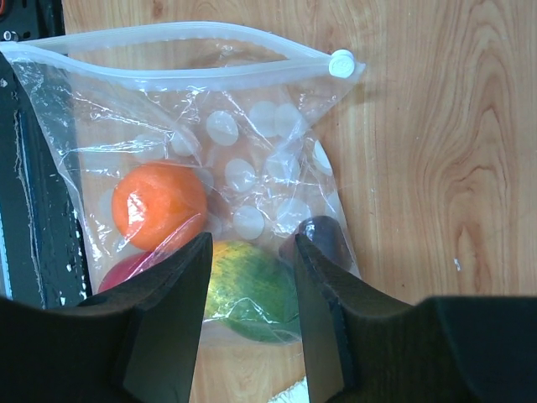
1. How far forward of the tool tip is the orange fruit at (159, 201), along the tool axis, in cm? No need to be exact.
Still 8 cm.
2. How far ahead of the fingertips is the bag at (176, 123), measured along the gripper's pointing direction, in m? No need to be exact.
Looks like 0.17 m.
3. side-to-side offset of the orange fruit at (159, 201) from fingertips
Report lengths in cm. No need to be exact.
Probably 7 cm to the left.
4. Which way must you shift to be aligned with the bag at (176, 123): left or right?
My answer: left.
